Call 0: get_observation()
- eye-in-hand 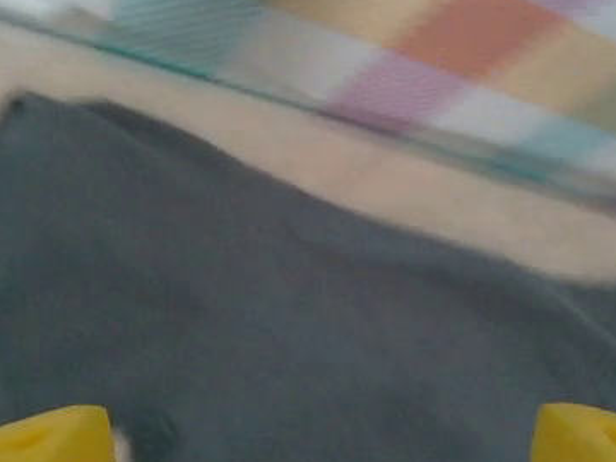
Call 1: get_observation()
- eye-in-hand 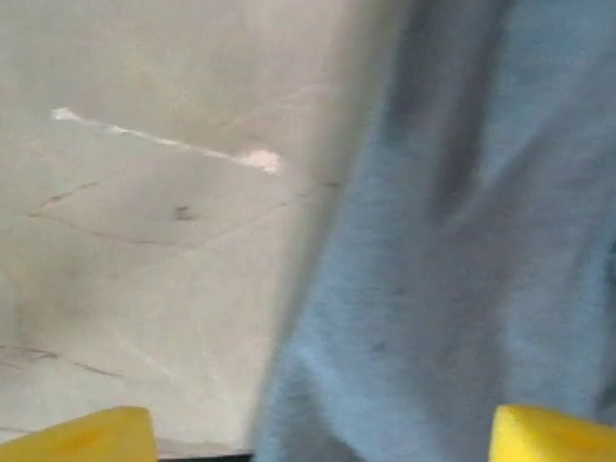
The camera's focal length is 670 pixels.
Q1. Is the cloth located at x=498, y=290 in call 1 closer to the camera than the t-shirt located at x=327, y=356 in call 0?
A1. yes

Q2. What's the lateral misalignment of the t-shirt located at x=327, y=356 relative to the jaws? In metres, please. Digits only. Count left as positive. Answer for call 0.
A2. -0.007

